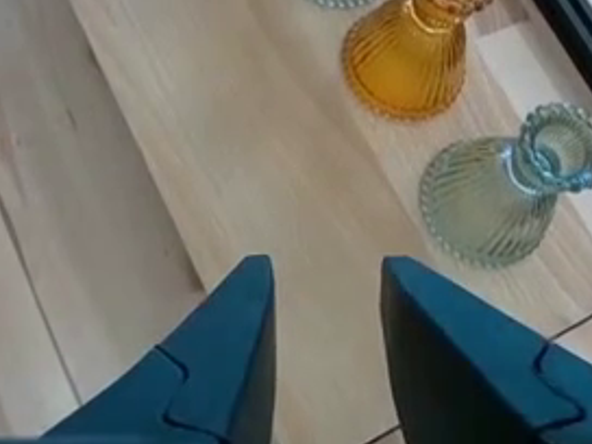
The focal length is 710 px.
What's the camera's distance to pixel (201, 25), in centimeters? About 39.3 cm
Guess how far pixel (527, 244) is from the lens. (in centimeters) About 36.8 cm
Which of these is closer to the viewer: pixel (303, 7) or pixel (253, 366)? Pixel (253, 366)
